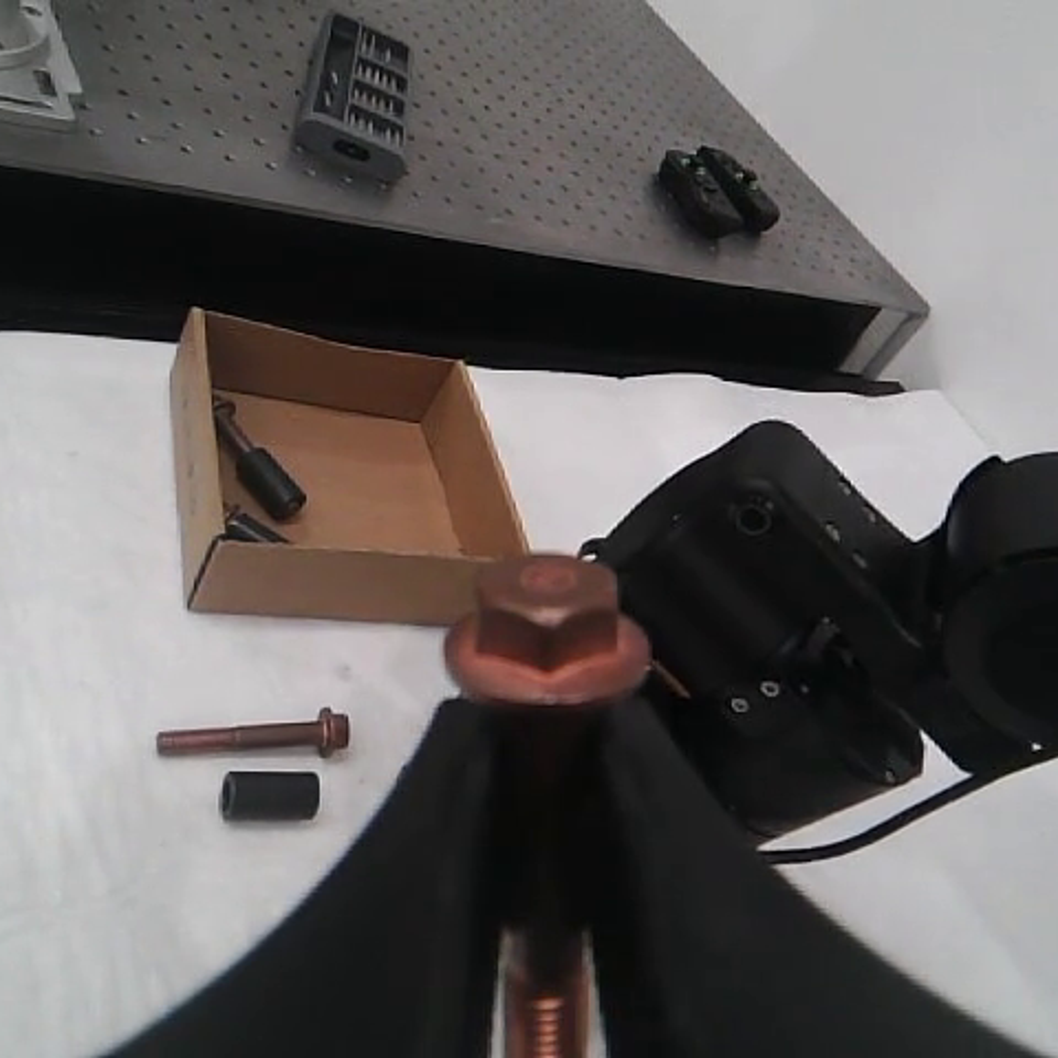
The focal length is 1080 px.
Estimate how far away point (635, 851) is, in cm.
8.5
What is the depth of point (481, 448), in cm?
56.1
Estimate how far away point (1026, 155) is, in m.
0.919
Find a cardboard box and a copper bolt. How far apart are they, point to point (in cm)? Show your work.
Cardboard box: pixel (344, 587), depth: about 47.8 cm
Copper bolt: pixel (543, 638), depth: about 10.0 cm
Difference across the image: about 8.9 cm
Depth difference = 47.8 - 10.0 = 37.8 cm
Straight-line distance = sqrt(difference across the image^2 + depth difference^2) = sqrt(8.9^2 + 37.8^2) = 38.8 cm
